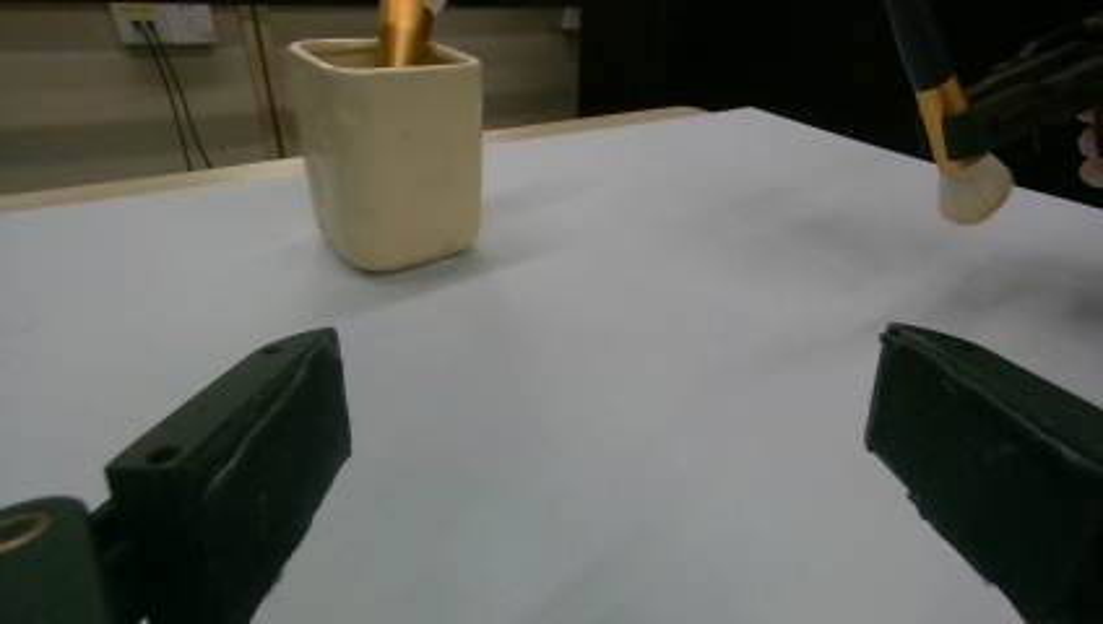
To centre the gold ferrule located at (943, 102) in the frame, would a left or right pan of the camera help?
a) left b) right
b)
Moving the center of a region of interest from the cream square cup over to the gold ferrule, is the horizontal move to the right or left?
a) left b) right
b)
